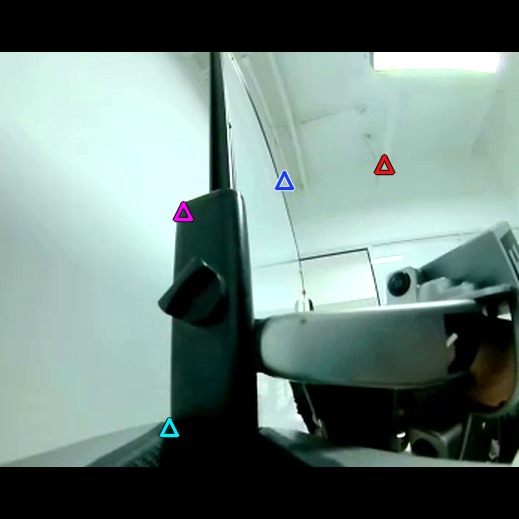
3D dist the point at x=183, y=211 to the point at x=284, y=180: 298.9 centimetres
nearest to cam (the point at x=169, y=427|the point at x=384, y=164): the point at x=169, y=427
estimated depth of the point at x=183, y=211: 11.3 centimetres
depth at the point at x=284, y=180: 291.3 centimetres
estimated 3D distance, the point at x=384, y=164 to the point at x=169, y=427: 350.6 centimetres
